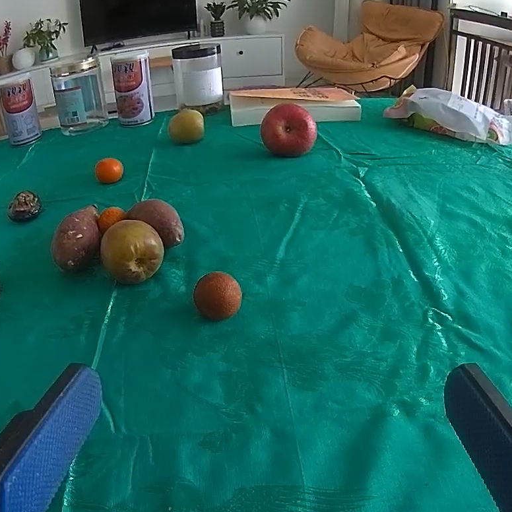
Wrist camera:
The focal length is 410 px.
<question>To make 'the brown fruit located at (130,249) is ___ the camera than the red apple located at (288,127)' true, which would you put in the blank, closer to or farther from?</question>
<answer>Closer to</answer>
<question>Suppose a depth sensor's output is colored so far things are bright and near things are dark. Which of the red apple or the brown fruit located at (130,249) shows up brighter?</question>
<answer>The red apple</answer>
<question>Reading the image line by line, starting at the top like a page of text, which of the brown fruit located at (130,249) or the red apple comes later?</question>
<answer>The brown fruit</answer>
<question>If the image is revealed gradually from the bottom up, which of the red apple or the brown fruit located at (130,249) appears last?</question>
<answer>The red apple</answer>
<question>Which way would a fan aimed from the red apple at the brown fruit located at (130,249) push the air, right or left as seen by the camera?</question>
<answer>Left</answer>
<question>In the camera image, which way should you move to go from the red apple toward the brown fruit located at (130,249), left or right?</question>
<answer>Left</answer>
